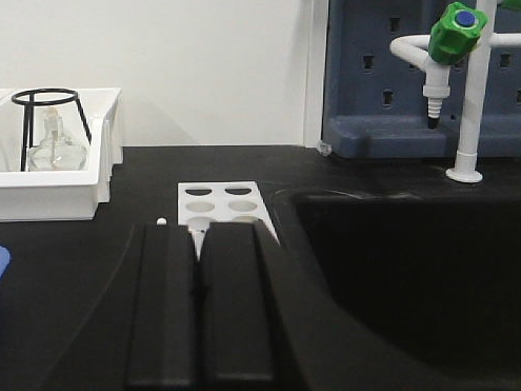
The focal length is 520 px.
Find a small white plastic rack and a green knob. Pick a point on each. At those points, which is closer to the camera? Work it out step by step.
Small white plastic rack: pixel (205, 203), depth ≈ 41.6 cm
Green knob: pixel (456, 33), depth ≈ 46.5 cm
Depths: 41.6 < 46.5
Answer: small white plastic rack
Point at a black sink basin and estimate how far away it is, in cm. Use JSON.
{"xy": [435, 275], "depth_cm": 67.6}
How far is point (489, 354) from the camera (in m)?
0.705
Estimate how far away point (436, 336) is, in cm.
70.0
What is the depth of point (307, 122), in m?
0.840
